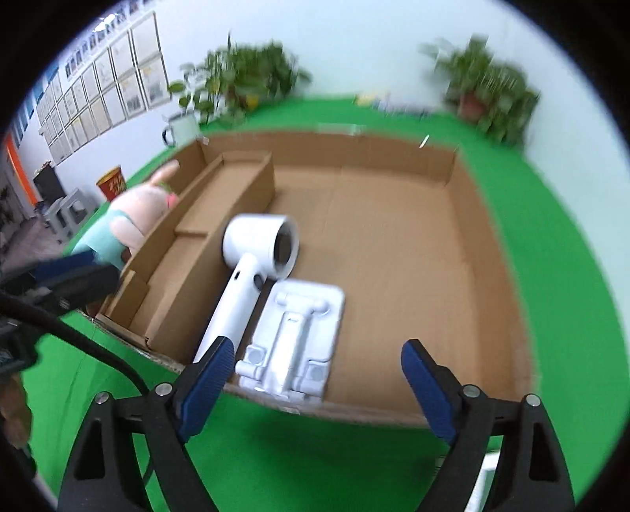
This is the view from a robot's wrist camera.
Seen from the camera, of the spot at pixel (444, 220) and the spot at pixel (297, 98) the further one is the spot at pixel (297, 98).
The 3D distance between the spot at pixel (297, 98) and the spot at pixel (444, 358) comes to 105.5 cm.
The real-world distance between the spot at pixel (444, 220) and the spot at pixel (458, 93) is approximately 68.8 cm.
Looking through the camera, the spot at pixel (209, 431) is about 14.4 cm away.
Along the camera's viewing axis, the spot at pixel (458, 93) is 54.1 cm out.
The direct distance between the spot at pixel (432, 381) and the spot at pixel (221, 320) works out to 13.7 cm.
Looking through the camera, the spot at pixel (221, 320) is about 15.7 cm away.
